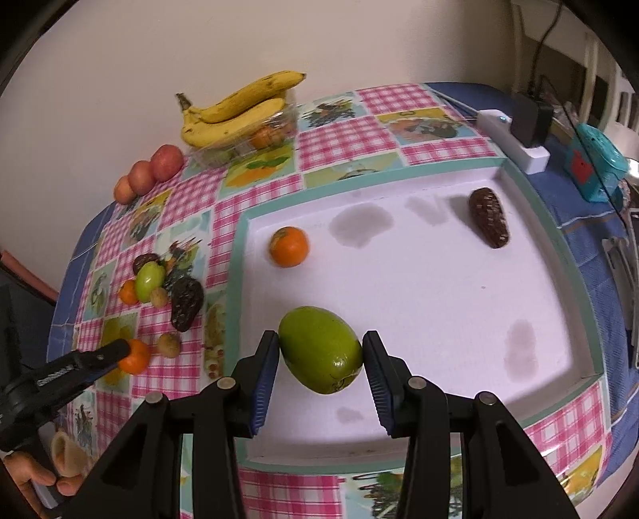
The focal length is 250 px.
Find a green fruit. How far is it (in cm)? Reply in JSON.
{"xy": [320, 348], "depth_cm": 11.0}
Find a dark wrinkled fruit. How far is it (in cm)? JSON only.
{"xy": [484, 206], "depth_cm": 16.9}
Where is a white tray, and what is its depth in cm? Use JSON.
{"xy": [475, 317], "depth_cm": 15.9}
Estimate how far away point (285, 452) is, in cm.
15.3
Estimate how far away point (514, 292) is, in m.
0.156
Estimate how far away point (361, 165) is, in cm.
25.9
